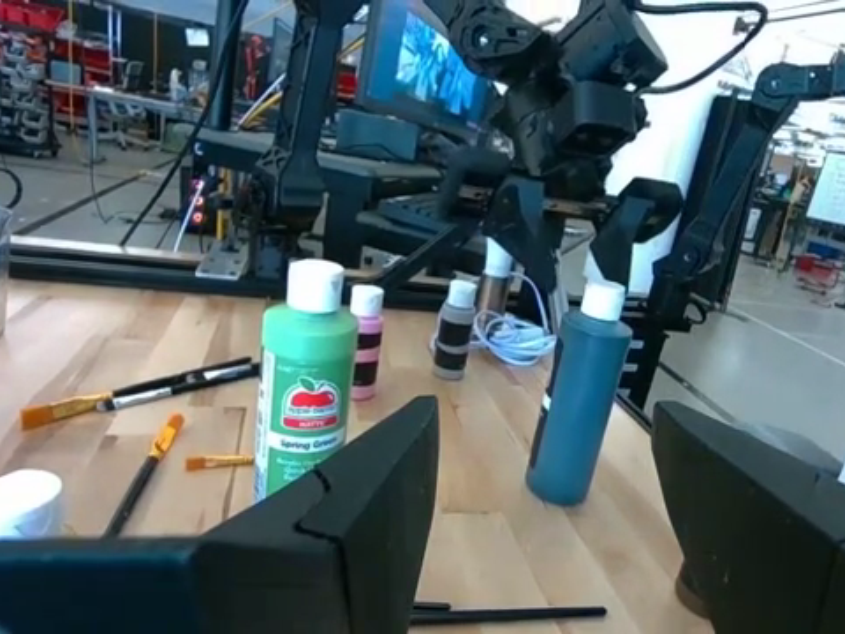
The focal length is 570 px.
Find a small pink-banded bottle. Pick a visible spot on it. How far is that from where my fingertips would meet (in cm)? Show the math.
Where the fingertips would meet: at (549, 422), depth ≈ 11.0 cm
Small pink-banded bottle: at (368, 296), depth ≈ 49.9 cm
Ahead = object depth - fingertip depth = 49.9 - 11.0 = 38.9 cm
Right of the fingertips ≈ -12.1 cm
Down from the fingertips ≈ -4.2 cm
Distance = √(ahead² + right² + down²) = √(38.9² + (-12.1)² + (-4.2)²) = 41.0 cm
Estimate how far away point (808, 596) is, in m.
0.062
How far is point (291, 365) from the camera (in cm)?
29.3
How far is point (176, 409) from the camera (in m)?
0.434
